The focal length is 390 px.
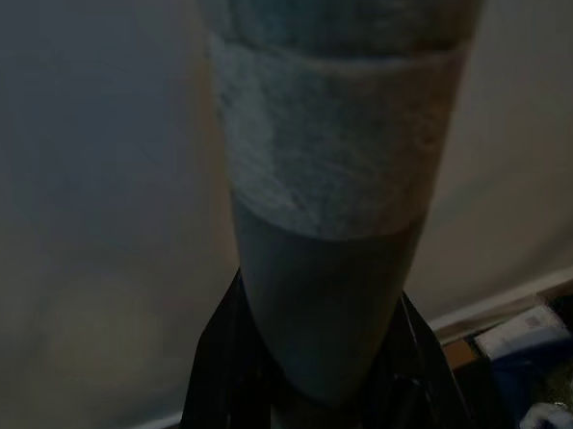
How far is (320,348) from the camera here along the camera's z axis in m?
0.061

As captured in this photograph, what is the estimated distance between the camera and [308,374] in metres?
0.064

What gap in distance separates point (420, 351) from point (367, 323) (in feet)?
0.045

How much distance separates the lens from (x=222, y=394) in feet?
0.195

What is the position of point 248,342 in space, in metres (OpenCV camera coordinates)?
(-0.006, 0.021, 0.065)

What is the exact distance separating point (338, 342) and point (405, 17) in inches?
1.91

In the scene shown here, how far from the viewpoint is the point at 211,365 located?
64mm

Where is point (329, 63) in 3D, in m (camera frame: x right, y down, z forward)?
(0.005, -0.019, 0.049)

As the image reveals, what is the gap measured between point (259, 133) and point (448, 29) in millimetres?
39

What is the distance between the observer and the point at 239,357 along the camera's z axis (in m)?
0.063

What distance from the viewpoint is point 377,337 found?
6.4cm

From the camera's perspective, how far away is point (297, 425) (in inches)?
2.86

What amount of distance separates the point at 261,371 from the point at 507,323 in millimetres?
741

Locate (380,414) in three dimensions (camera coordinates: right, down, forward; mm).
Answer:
(16, 34, 66)

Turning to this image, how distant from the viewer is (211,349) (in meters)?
0.067

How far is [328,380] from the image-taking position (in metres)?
0.065

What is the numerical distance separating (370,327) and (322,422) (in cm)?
2.4
